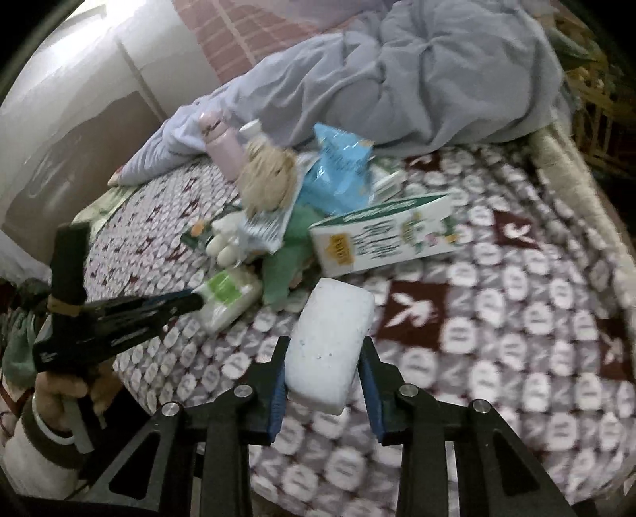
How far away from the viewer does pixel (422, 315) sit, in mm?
about 169 mm
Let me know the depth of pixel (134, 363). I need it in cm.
about 24.6 cm
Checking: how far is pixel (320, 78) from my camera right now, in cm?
about 26.8 cm
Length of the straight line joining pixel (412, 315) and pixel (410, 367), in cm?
about 4.1 cm
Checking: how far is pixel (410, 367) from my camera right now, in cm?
about 14.9 cm
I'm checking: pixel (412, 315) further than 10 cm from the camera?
yes
